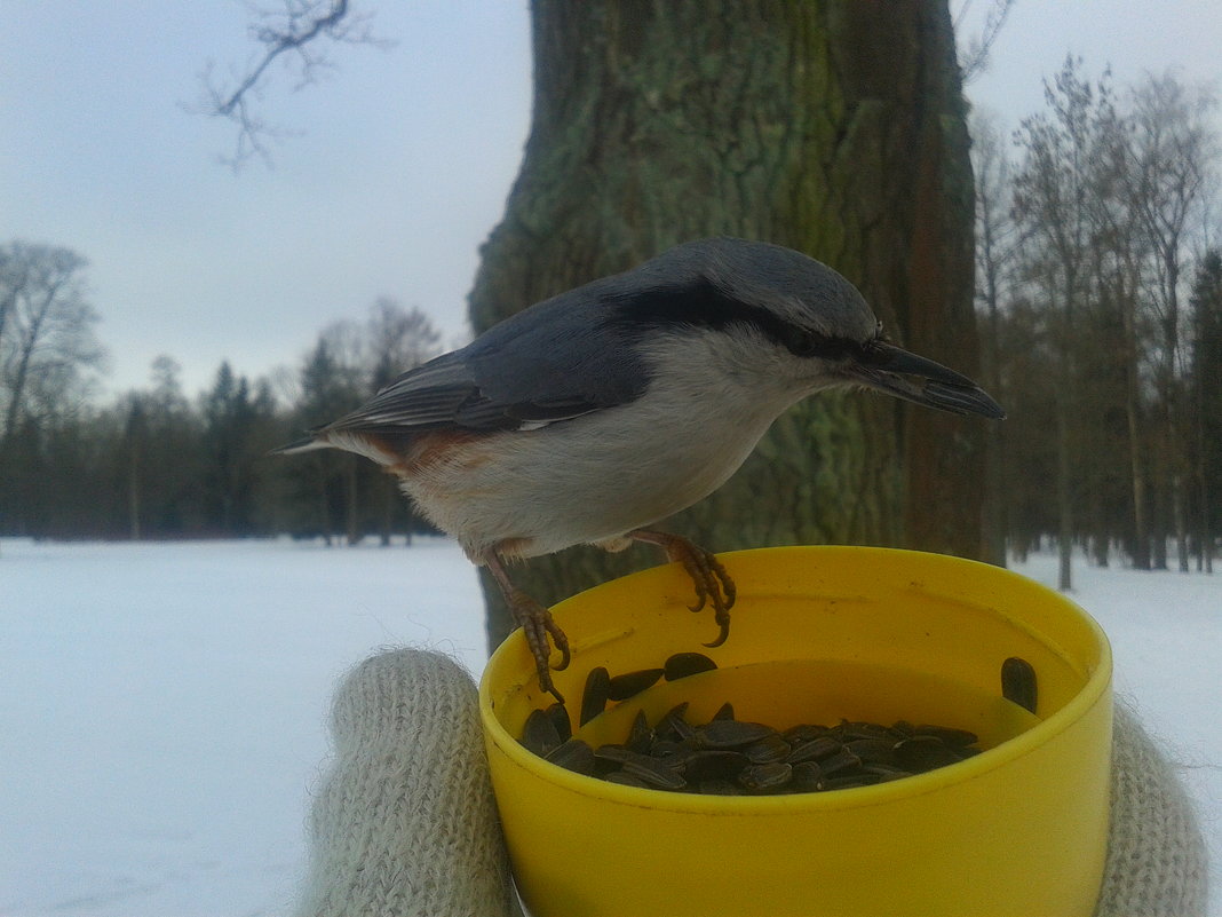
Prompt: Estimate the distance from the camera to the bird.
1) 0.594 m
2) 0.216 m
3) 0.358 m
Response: 2

